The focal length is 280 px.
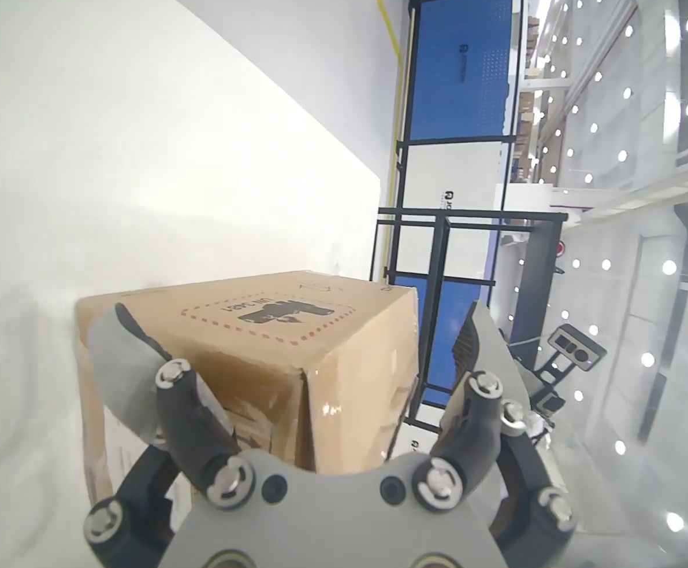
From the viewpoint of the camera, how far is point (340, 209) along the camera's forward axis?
19.77 inches

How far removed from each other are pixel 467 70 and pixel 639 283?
3.45m

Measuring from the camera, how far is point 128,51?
0.16 meters

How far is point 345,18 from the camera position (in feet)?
5.40

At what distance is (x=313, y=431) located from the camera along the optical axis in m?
0.11

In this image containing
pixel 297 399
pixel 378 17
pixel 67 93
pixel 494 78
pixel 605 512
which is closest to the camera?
pixel 297 399

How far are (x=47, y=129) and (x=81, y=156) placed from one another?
20mm

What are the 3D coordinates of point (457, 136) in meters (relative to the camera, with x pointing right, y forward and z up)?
(1.142, 2.815, 1.488)

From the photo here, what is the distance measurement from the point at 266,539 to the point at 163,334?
0.331 feet

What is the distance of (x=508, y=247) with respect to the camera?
3.09 m

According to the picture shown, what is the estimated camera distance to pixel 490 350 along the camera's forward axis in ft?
0.33

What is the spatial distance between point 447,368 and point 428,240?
1404mm

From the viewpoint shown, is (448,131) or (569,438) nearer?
(448,131)

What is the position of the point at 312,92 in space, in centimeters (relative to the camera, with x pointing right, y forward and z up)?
(-16.7, 145.9, 100.8)

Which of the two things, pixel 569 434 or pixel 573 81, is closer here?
pixel 573 81

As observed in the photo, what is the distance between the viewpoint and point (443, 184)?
114.77 inches

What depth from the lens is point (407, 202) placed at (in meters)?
3.06

